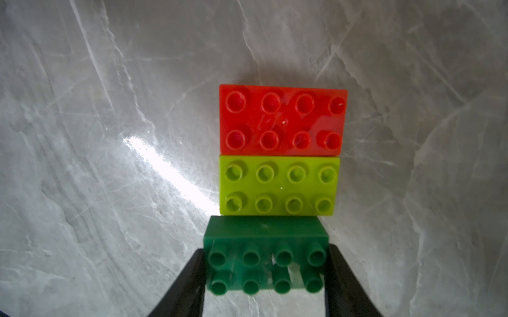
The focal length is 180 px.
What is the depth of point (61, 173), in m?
0.129
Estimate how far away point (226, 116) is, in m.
0.086
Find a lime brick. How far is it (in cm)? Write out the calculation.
Location: (267, 185)
Endpoints: (220, 185), (336, 186)
Span in pixels = √((336 - 220)² + (186 - 185)²) = 116 px
Actual span ≈ 6.2 cm
Depth = focal length × actual span / span in pixels = 180 × 6.2 / 116 = 9.6 cm
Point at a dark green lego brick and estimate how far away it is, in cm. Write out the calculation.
Location: (262, 252)
Endpoints: (205, 255), (326, 255)
Span in pixels = 326 - 205 = 121 px
Actual span ≈ 5.9 cm
Depth = focal length × actual span / span in pixels = 180 × 5.9 / 121 = 8.8 cm
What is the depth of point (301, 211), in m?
0.098
